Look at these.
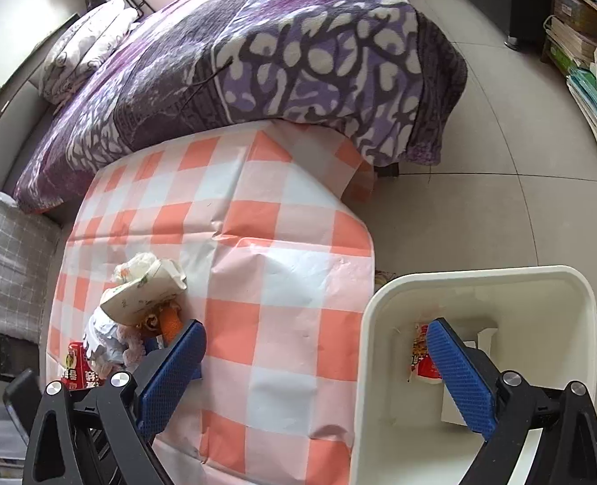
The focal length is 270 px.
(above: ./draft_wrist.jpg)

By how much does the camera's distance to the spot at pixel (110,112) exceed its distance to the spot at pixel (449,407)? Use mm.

Around 113 millimeters.

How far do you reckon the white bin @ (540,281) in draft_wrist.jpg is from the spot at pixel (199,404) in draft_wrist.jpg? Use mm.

Around 335 millimeters.

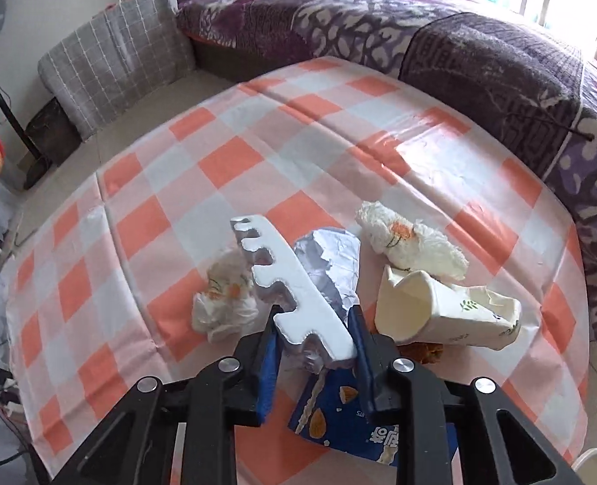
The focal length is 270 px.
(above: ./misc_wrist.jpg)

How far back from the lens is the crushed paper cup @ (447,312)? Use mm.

Around 99 millimeters.

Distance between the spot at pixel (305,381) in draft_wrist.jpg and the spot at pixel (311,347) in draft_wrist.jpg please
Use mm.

Around 29 millimeters.

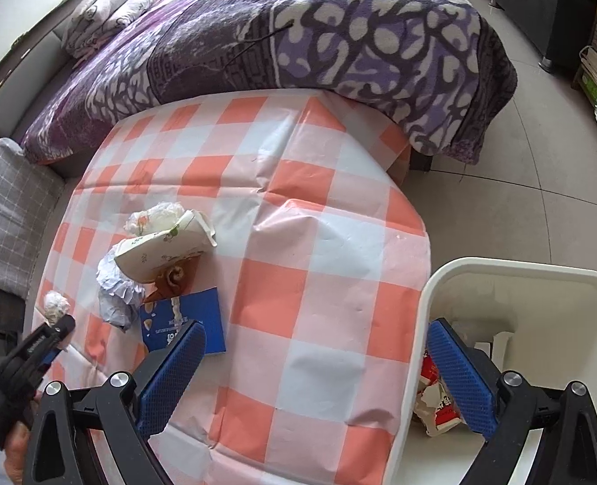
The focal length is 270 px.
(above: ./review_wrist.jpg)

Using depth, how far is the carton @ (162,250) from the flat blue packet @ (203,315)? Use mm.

Around 62 millimeters.

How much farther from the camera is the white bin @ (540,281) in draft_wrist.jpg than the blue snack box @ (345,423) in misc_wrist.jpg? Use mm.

37 millimeters.

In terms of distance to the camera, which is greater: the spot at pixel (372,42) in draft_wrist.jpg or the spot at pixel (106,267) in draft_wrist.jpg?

The spot at pixel (106,267) in draft_wrist.jpg.

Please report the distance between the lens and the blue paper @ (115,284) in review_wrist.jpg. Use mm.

Around 219 millimeters.

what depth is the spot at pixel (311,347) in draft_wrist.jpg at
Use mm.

Around 207 millimeters.

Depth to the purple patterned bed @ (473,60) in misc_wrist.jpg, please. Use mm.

Around 248 millimeters.

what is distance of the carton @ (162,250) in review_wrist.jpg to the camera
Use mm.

Around 200 millimeters.

